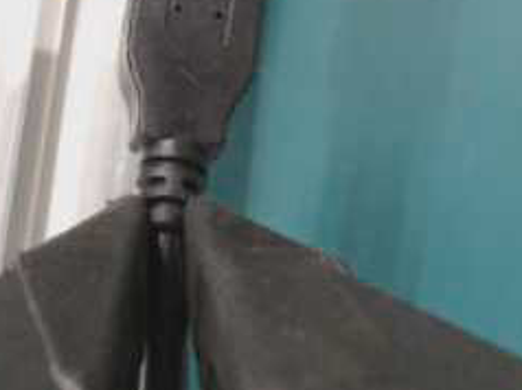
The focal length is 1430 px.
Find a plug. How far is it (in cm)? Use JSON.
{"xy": [191, 25], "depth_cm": 16.3}
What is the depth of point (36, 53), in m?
0.211
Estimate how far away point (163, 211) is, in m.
0.158
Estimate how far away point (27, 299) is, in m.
0.110
